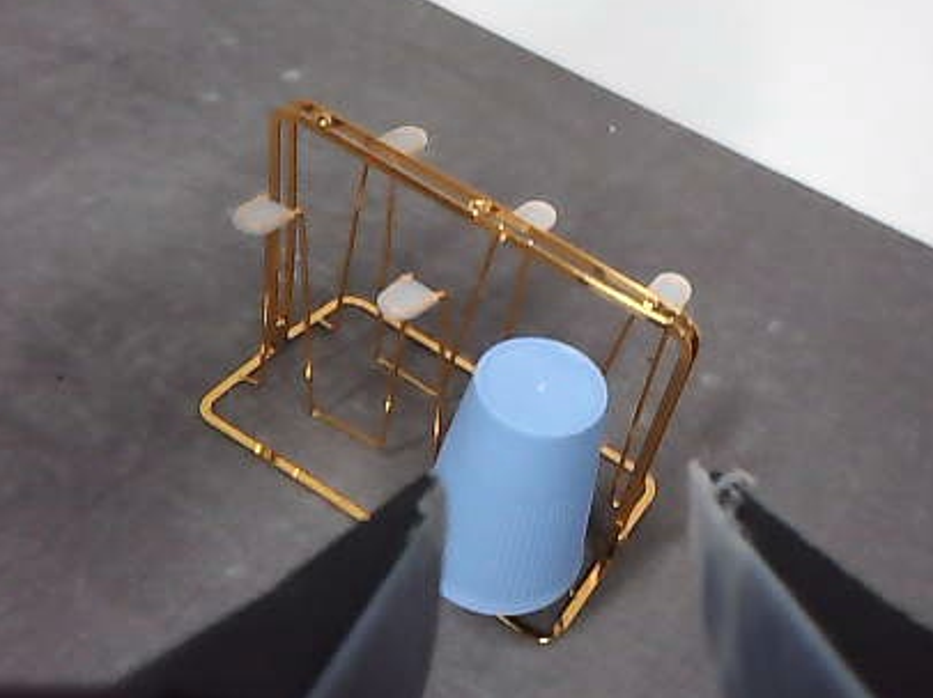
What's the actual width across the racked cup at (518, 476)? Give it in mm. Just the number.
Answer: 68
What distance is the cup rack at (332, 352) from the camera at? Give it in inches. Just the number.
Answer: 23.6
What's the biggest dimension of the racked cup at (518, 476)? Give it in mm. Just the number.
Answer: 128
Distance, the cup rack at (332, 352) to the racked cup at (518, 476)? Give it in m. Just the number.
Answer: 0.228
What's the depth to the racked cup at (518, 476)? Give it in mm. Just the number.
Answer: 410
